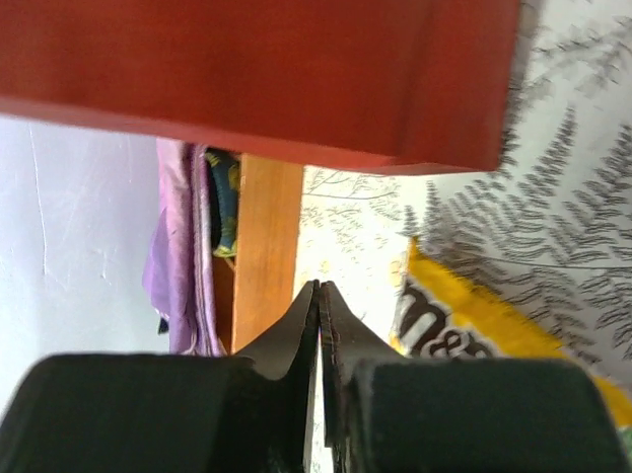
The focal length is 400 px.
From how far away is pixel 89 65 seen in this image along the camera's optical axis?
7.1cm

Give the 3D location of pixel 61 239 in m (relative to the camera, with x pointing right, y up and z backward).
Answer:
(-0.319, -0.004, -0.498)

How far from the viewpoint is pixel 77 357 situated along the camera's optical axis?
0.035 m

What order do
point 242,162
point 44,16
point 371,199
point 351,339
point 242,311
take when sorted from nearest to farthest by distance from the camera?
1. point 44,16
2. point 351,339
3. point 371,199
4. point 242,162
5. point 242,311

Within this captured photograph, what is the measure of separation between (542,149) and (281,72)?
96 mm

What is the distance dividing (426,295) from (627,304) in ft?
0.214

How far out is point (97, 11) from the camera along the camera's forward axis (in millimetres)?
68

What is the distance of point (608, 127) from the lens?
0.116 m

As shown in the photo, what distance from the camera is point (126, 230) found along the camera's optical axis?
0.529 m

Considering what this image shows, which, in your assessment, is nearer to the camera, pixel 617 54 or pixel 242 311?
pixel 617 54

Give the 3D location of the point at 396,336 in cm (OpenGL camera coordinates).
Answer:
(3.4, -4.2, -16.6)

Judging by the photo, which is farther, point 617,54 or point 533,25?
point 533,25

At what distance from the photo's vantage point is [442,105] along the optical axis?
0.400 feet

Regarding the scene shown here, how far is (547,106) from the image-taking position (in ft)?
0.435

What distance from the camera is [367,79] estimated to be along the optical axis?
0.104m

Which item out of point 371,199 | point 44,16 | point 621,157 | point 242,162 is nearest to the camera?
point 44,16

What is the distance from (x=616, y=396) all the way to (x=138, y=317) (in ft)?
1.876

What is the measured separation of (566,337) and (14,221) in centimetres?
56.2

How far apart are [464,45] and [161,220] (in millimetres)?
360

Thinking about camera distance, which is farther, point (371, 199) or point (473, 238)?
point (371, 199)

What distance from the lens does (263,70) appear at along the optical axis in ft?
0.290

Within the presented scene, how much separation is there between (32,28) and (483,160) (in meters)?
0.131

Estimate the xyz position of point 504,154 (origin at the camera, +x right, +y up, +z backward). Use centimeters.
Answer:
(7.1, 3.1, -14.8)
